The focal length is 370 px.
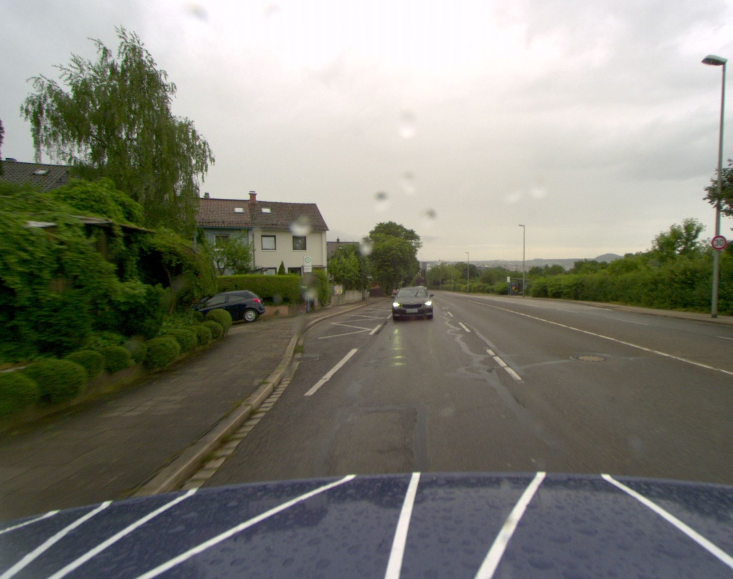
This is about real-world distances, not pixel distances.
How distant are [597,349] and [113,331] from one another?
33.2 ft

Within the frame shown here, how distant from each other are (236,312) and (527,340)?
11.7 m

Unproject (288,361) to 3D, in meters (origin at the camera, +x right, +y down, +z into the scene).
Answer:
(-1.64, 1.59, 8.46)

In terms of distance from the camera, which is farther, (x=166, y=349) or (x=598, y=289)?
(x=598, y=289)

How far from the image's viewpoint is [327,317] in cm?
1954

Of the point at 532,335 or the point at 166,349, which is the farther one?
the point at 532,335

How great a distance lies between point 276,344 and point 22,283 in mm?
6284

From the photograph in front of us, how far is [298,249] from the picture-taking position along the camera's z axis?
3349cm

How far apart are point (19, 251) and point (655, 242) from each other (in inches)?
1134

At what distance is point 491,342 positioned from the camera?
10113 millimetres

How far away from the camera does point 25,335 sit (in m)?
5.20

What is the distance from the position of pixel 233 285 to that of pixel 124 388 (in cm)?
1319

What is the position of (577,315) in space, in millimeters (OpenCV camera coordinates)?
(10746, 1334, 17365)

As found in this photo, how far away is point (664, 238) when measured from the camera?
21008 millimetres

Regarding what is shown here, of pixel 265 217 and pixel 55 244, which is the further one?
pixel 265 217

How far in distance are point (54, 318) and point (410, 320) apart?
13972 millimetres

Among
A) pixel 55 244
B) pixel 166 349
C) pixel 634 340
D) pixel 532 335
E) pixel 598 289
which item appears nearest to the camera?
pixel 55 244

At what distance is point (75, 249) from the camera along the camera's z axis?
5547mm

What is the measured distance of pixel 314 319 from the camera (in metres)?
18.4

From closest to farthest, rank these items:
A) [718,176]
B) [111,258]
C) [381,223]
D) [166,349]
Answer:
1. [166,349]
2. [111,258]
3. [718,176]
4. [381,223]

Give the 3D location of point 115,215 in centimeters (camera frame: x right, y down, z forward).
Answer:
(-540, -164, 902)

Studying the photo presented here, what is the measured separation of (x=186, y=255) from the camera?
9.33 meters

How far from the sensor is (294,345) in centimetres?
1074
